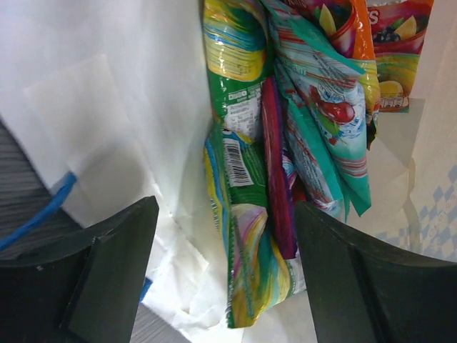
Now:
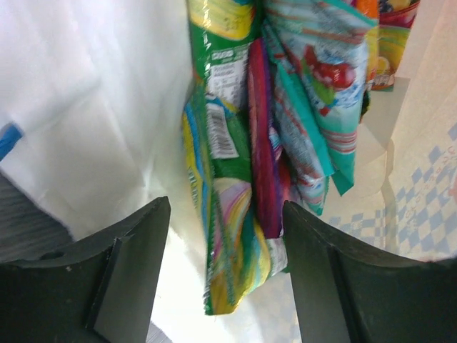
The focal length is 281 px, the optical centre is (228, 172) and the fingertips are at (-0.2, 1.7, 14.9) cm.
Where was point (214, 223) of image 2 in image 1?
[233, 244]
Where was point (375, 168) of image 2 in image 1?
[397, 186]
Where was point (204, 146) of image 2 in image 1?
[222, 176]
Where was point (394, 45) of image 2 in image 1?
[405, 70]
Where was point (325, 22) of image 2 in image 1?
[324, 68]
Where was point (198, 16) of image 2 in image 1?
[215, 65]
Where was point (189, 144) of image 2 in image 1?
[210, 175]
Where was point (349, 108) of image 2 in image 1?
[354, 139]
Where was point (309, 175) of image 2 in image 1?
[320, 200]
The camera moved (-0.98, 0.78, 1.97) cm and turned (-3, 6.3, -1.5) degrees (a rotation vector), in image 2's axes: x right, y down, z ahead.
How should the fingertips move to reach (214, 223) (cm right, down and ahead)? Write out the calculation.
Match in image 1: (233, 244)
Lens distortion: small
With the camera's turn undone = (233, 244) rotated by (3, -6.3, 1.5) degrees = (200, 228)
Parallax in x = 200 - 214 = -14 px
Pixels from centre = 200 - 228 = -28 px
Depth = (focal length * move right - pixels from centre * move ahead) / parallax = (281 * (-0.98) - (-28) * 1.97) / (-14) = (-275.38 - (-55.16)) / (-14) = -220.22 / (-14) = 15.7 cm
Right of the camera = (x - centre x) * depth / focal length = (214 - 228) * 15.7 / 281 = -0.8 cm
Down from the camera = (y - centre y) * depth / focal length = (223 - 172) * 15.7 / 281 = 2.8 cm
From the fingertips = (right, down, depth) - fingertips = (-0.8, 2.8, 15.7) - (-0.2, 1.7, 14.9) = (-0.6, 1.1, 0.8) cm
Would closing now pinch that exact spot? maybe
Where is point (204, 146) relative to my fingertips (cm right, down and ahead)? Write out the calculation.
Match in image 1: (222, 176)
Lens distortion: small
With the camera's turn undone = (222, 176) rotated by (3, -6.3, 1.5) degrees = (191, 161)
Parallax in y = 161 - 146 = 15 px
Pixels from centre = 161 - 172 = -11 px
Depth = (focal length * move down - pixels from centre * move ahead) / parallax = (281 * 0.78 - (-11) * 1.97) / 15 = (219.18 - (-21.67)) / 15 = 240.85 / 15 = 16.1 cm
Right of the camera = (x - centre x) * depth / focal length = (204 - 228) * 16.1 / 281 = -1.4 cm
Down from the camera = (y - centre y) * depth / focal length = (146 - 172) * 16.1 / 281 = -1.5 cm
From the fingertips = (right, down, depth) - fingertips = (-1.4, -1.5, 16.1) - (-0.2, 1.7, 14.9) = (-1.2, -3.2, 1.2) cm
Would closing now pinch that exact spot? no
